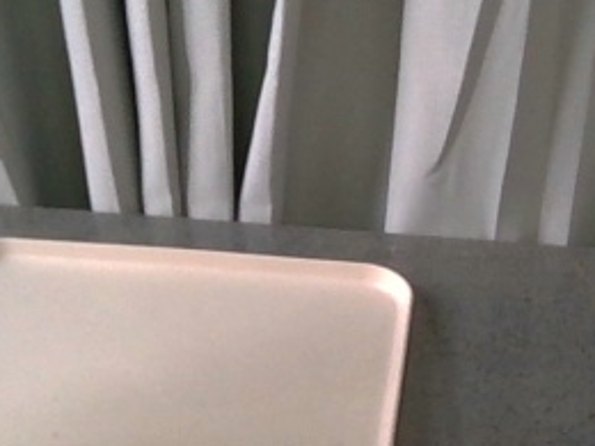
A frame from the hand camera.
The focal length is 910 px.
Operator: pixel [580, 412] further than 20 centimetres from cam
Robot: yep
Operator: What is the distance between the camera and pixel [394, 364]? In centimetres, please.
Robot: approx. 51.1 centimetres
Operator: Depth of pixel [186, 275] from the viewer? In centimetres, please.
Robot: approx. 61.0 centimetres
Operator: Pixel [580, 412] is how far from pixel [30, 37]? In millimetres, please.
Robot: approx. 451 millimetres
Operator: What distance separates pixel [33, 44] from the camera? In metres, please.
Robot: approx. 0.663 metres
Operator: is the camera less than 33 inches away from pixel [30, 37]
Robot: yep
